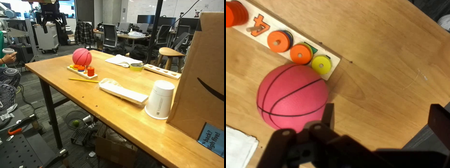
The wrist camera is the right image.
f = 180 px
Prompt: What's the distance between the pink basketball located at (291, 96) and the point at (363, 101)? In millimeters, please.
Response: Approximately 177 mm.

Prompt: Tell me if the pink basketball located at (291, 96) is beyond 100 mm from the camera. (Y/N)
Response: Y.

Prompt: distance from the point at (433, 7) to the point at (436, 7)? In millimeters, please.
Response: It's about 13 mm.

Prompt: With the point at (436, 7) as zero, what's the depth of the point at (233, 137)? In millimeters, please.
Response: -621 mm, approximately.

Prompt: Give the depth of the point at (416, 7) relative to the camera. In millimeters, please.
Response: It's roughly 304 mm from the lens.

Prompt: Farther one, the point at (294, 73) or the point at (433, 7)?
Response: The point at (433, 7) is further.

